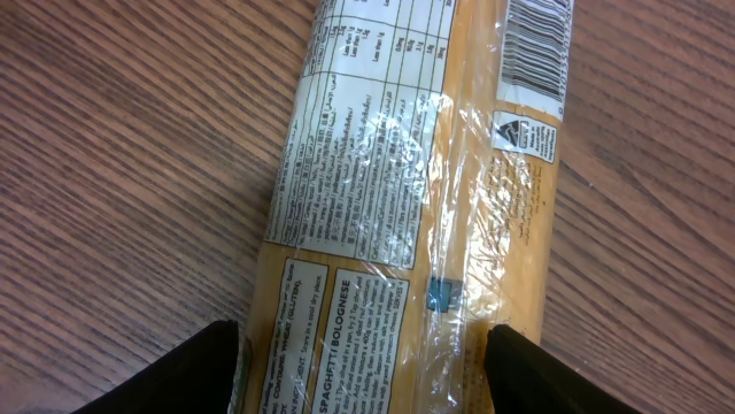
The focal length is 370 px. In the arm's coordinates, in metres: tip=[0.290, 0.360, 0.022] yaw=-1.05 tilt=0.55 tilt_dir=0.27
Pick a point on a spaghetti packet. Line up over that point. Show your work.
Spaghetti packet: pixel (391, 207)
Going straight down, the gripper lands at: (363, 342)
Error right in the image ≈ 0.007 m
Error up in the image ≈ 0.034 m
Image right, in the arm's axes = (cos(yaw), sin(yaw)) = (cos(-1.05), sin(-1.05)) = (0.498, -0.867)
Image up, in the arm's axes = (-sin(yaw), cos(yaw)) = (0.867, 0.498)
Move = error right × image right + error up × image up = 0.007 × (0.498, -0.867) + 0.034 × (0.867, 0.498) = (0.033, 0.011) m
Goal = tip + move = (0.290, 0.360) + (0.033, 0.011) = (0.323, 0.371) m
Distance to move = √(0.033² + 0.011²) = 0.035 m
Lined up to begin with (within 0.02 m)? 0.035 ≥ 0.02, so no
